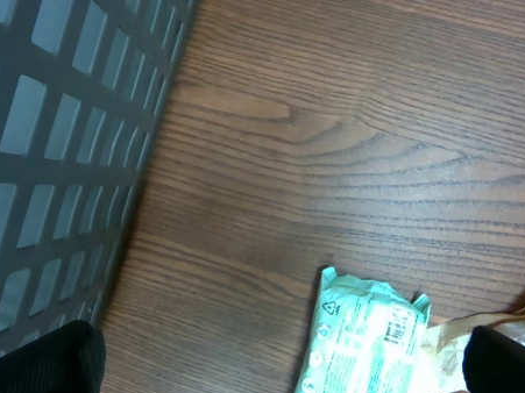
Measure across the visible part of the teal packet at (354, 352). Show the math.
True span ≈ 7.1 cm
Opposite edges: (310, 342), (413, 366)
Apparent span = sqrt((413 - 310)^2 + (366 - 342)^2) = 106 px
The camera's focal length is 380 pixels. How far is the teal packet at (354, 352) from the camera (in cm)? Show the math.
Distance = focal length * true span / apparent span = 380 * 7.1 / 106 = 25.5 cm
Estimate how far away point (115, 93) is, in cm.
20.5
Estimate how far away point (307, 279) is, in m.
0.283
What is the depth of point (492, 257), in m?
0.273
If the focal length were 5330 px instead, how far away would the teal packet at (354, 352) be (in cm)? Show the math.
Distance = focal length * true span / apparent span = 5330 * 7.1 / 106 = 357.0 cm
